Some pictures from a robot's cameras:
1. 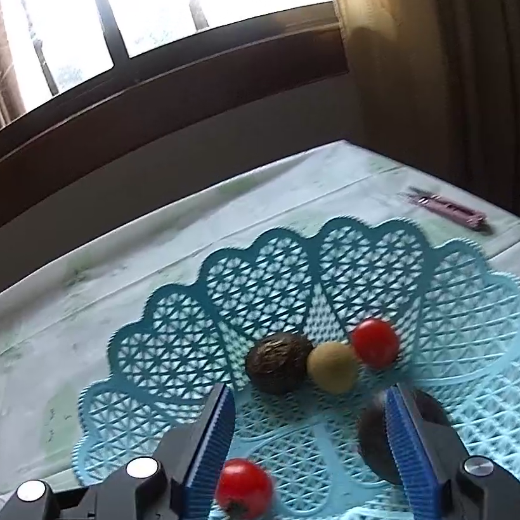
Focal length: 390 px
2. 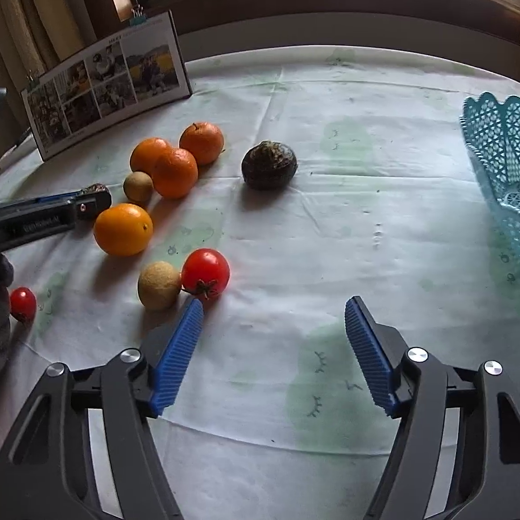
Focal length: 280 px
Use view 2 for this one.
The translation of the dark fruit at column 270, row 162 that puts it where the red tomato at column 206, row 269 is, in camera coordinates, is 3.3cm to the left, 6.7cm down and 4.7cm back.
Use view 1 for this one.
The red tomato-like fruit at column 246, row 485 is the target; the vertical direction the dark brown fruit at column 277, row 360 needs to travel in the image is down.
